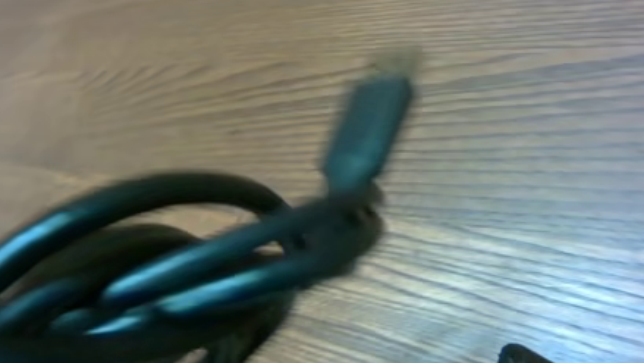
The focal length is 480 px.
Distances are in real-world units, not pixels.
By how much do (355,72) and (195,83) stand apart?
156mm

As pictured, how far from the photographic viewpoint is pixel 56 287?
69mm

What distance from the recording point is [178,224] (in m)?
0.371

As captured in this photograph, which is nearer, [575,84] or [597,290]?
[597,290]

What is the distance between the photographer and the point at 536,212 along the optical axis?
274 millimetres

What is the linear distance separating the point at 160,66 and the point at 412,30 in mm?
248

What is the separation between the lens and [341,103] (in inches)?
13.91

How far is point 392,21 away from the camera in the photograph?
369 mm

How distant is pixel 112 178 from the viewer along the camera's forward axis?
425mm

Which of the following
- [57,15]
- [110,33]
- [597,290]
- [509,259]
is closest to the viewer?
[597,290]

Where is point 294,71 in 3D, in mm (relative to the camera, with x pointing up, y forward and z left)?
(89, 388, 23)

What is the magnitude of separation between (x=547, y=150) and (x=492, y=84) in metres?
0.057

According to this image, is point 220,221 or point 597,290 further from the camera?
point 220,221

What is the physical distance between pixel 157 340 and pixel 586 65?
11.96 inches

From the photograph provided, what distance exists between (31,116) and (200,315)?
55.3cm

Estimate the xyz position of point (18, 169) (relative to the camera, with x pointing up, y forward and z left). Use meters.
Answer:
(0.013, 0.489, 0.331)

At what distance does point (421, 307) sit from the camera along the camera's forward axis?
10.89 inches

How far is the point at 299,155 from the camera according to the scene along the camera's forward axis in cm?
35.2

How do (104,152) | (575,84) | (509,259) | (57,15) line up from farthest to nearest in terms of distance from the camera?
1. (57,15)
2. (104,152)
3. (575,84)
4. (509,259)

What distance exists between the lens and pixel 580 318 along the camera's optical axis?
0.808 feet

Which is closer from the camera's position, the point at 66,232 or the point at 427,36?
the point at 66,232

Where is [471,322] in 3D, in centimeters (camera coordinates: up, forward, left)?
(-7.6, 26.4, -8.0)

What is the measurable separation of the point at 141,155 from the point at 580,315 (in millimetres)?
351
